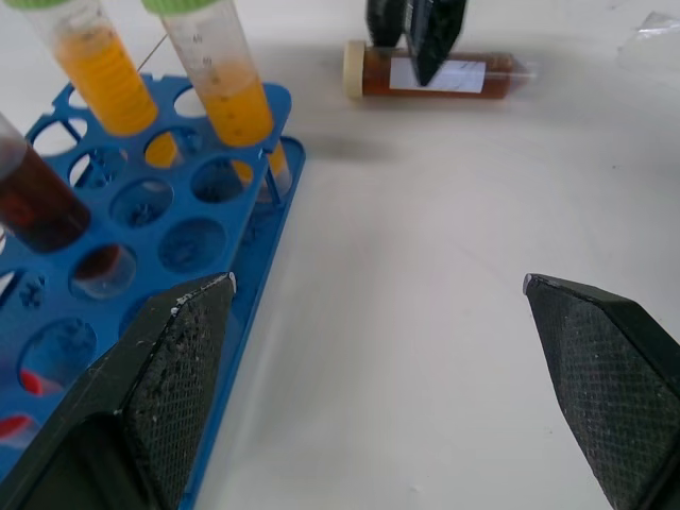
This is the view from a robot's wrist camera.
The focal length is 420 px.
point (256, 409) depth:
17.8 cm
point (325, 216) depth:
23.0 cm
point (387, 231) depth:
22.1 cm
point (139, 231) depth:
17.2 cm
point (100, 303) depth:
15.6 cm
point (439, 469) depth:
16.0 cm
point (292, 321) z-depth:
19.9 cm
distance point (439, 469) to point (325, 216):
13.4 cm
